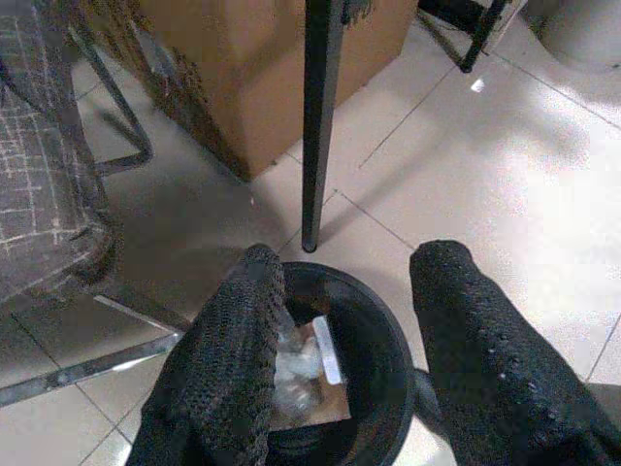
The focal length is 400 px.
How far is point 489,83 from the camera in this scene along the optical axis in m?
0.870

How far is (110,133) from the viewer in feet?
2.524

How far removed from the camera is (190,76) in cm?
56.5

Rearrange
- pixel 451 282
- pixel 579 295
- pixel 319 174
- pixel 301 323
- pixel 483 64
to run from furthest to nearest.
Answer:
pixel 483 64 > pixel 579 295 > pixel 301 323 > pixel 319 174 > pixel 451 282

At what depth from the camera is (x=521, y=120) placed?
33.28 inches

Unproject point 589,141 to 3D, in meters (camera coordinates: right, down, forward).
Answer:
(0.594, -0.198, 0.842)

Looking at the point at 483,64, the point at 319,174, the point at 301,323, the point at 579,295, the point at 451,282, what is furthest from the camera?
the point at 483,64

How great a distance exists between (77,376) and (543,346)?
706 mm

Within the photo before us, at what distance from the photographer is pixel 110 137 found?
76.7cm

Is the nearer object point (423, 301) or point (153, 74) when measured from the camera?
point (423, 301)

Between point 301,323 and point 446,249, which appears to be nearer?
point 446,249

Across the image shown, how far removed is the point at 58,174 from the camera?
299 mm

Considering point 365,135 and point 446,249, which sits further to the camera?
point 365,135

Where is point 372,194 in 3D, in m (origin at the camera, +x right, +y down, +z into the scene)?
(0.112, -0.073, 0.756)

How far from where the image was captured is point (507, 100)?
860 millimetres

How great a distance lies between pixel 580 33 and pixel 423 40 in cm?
33.3

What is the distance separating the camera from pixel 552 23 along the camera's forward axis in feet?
2.941

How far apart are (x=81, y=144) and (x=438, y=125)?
0.686 metres

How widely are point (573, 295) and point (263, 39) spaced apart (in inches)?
26.87

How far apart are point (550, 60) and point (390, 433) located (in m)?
0.916

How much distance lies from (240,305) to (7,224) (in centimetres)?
28.0

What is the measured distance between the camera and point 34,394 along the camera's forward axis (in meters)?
0.593

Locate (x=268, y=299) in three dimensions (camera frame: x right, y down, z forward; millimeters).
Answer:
(-9, 13, 76)
